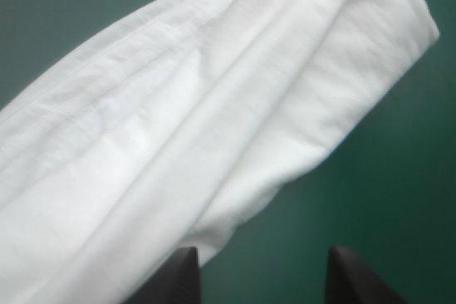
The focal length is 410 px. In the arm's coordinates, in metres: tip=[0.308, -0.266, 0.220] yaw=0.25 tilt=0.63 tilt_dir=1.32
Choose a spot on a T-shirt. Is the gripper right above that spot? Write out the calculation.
T-shirt: at (167, 123)
Spot straight below the gripper: (190, 261)
Error right in the picture ≈ -0.015 m
Error up in the picture ≈ 0.083 m
Picture right, in the arm's axes = (cos(yaw), sin(yaw)) = (cos(0.25), sin(0.25)) = (0.969, 0.247)
Picture up, in the arm's axes = (-sin(yaw), cos(yaw)) = (-0.247, 0.969)
Move = error right × picture right + error up × picture up = -0.015 × (0.969, 0.247) + 0.083 × (-0.247, 0.969) = (-0.035, 0.077) m
New position = tip + move = (0.308, -0.266) + (-0.035, 0.077) = (0.273, -0.189) m
Distance to move = √((-0.035)² + 0.077²) = 0.085 m
Lined up (within 0.02 m)? 0.085 ≥ 0.02, so no
